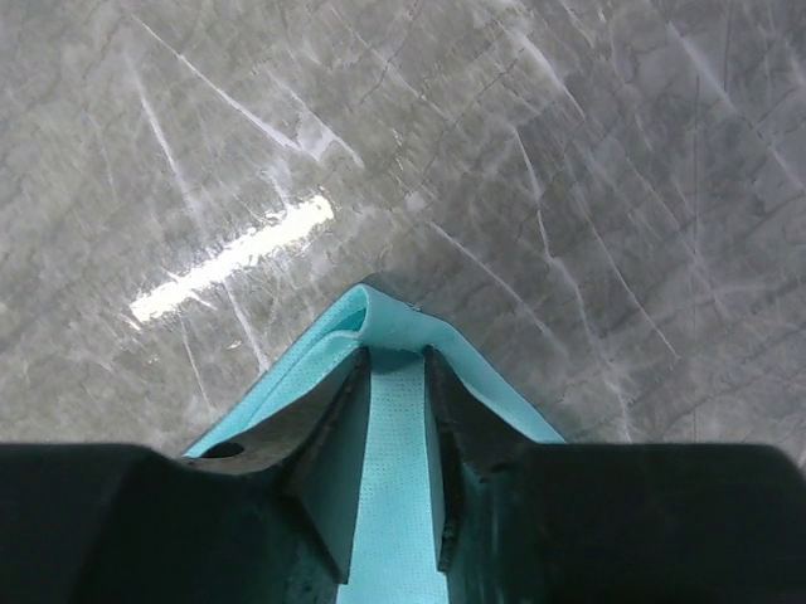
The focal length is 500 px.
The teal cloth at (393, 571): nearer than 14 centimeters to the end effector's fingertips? Yes
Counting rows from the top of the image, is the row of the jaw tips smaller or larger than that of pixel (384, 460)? Smaller
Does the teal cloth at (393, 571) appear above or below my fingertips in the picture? Below
